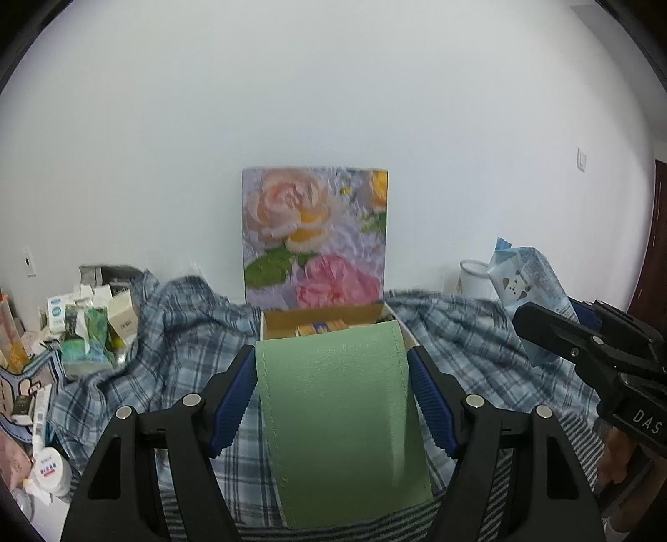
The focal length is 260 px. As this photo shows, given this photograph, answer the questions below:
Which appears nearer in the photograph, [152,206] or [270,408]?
[270,408]

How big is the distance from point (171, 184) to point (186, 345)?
0.34m

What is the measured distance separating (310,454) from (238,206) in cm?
49.3

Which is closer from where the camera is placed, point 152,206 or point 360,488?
point 360,488

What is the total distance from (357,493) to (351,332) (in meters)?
0.08

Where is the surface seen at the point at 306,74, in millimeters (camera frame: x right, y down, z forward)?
(-56, -425, 400)

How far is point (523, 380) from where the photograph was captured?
32.7 centimetres

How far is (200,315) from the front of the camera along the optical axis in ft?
1.44

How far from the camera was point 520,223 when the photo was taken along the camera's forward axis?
0.64 meters

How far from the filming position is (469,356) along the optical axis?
40.1 centimetres

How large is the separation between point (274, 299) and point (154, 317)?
0.810 feet

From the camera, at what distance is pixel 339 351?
4.29 inches

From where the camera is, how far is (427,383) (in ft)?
0.28

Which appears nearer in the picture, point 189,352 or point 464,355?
point 189,352

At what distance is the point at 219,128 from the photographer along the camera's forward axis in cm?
41.5

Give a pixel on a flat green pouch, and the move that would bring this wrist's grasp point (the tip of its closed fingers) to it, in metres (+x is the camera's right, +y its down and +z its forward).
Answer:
(338,413), offset (0.002, 0.020, -0.035)

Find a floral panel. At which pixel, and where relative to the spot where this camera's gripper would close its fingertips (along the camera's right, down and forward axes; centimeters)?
[315, 238], offset (-3.5, -11.9, 37.1)

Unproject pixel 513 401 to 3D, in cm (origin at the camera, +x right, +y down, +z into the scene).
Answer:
(28.0, 18.8, 29.0)

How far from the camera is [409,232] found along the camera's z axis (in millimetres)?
583

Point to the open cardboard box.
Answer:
[329, 323]

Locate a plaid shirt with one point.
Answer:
(167,350)

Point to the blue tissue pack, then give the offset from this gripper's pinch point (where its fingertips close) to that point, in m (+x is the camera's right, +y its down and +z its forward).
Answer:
(527, 292), offset (0.100, -0.029, -0.027)
